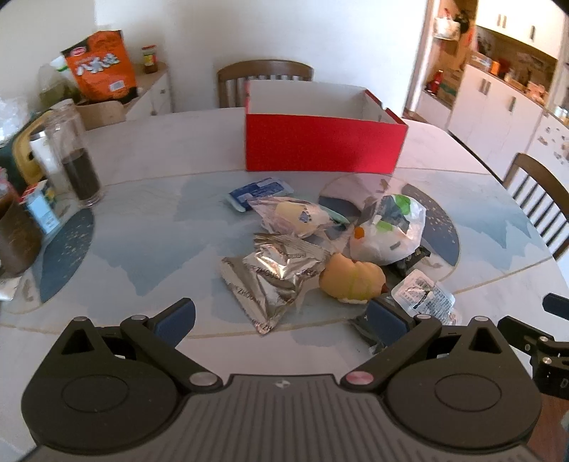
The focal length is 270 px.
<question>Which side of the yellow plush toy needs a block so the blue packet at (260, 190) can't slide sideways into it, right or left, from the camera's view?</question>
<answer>left</answer>
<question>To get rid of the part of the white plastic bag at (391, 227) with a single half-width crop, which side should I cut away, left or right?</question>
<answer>right</answer>
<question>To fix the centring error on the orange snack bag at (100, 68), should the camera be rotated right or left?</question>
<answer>left</answer>
